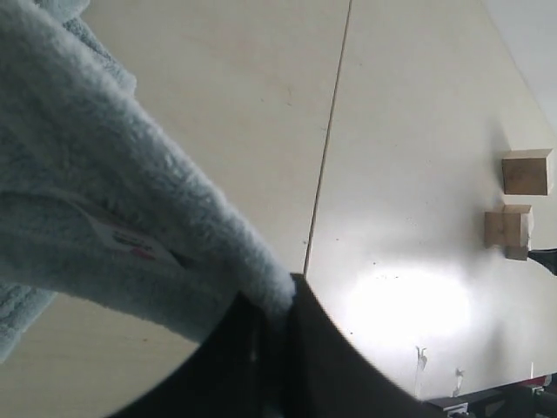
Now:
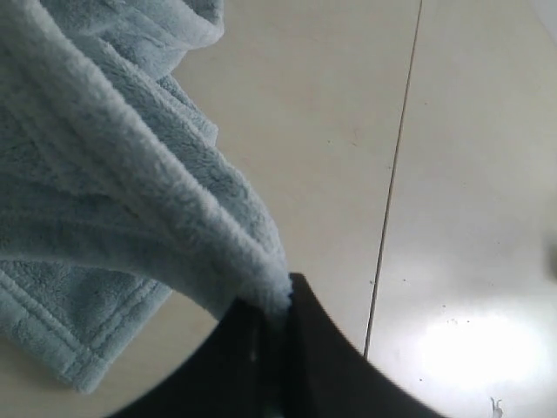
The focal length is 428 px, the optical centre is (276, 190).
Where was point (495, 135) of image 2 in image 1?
[427, 99]
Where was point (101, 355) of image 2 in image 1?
[10, 325]
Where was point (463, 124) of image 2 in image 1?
[397, 87]
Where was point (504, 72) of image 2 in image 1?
[437, 36]
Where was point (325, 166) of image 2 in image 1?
[257, 126]
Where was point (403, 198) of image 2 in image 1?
[337, 159]
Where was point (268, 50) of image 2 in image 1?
out of view
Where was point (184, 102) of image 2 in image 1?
[97, 49]
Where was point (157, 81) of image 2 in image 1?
[64, 24]
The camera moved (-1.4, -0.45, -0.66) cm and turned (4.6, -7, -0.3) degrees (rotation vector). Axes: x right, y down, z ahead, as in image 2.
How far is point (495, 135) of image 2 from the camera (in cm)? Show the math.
In image 1: (427, 99)
Lens distortion: small
Without the rotation = (427, 99) rotated by (-4.6, 7, 0.3) degrees = (487, 132)
Shift in x = 487 - 495 = -8 px, too small to triangulate
Depth ≈ 60.7 cm
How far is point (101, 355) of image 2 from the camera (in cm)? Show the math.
In image 1: (10, 325)
Lens distortion: small
Without the rotation = (10, 325) rotated by (-4.6, 7, 0.3) degrees = (71, 352)
Shift in x = 71 - 101 = -30 px
Pixels from centre = 71 - 276 = -205 px
Depth = (focal length · move right - pixels from centre · move ahead) / shift = (428 · (-1.4) - (-205) · (-0.66)) / (-30) = (-599.2 - 135.3) / (-30) = -734.5 / (-30) = 24.5 cm
